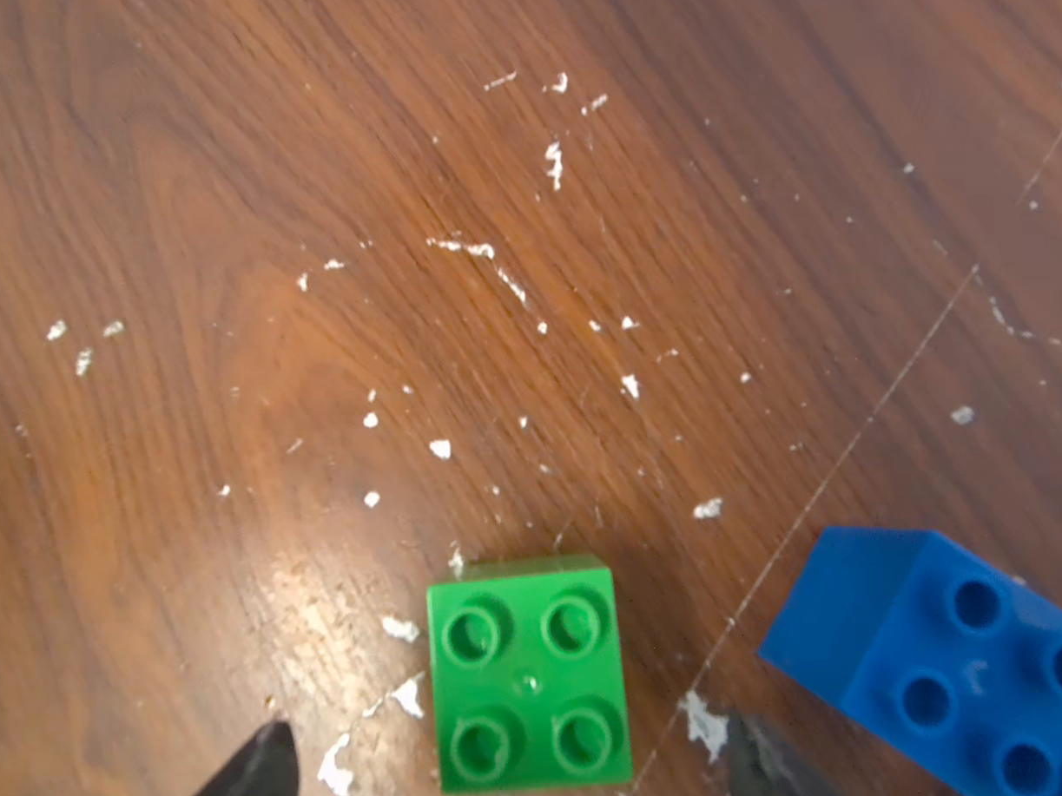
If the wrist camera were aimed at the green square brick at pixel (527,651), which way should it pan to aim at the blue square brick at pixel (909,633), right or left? right
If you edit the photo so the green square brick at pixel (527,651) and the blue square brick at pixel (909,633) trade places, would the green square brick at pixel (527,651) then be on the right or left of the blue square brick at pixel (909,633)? right
